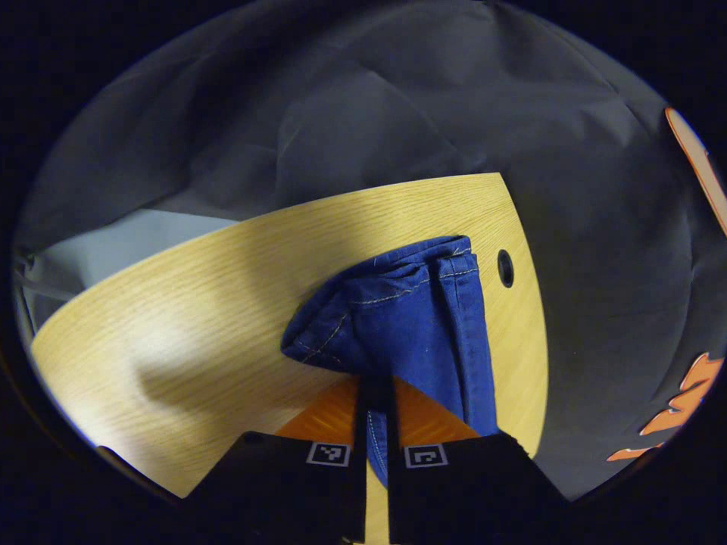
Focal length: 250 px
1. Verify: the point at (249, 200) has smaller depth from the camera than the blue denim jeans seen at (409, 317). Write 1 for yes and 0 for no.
0
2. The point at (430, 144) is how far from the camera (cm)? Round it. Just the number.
32
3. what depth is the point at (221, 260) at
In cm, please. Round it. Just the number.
11
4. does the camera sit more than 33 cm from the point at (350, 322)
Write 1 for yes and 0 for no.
0
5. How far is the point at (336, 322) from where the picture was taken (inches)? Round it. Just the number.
5
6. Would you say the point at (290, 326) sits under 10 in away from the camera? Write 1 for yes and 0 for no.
1
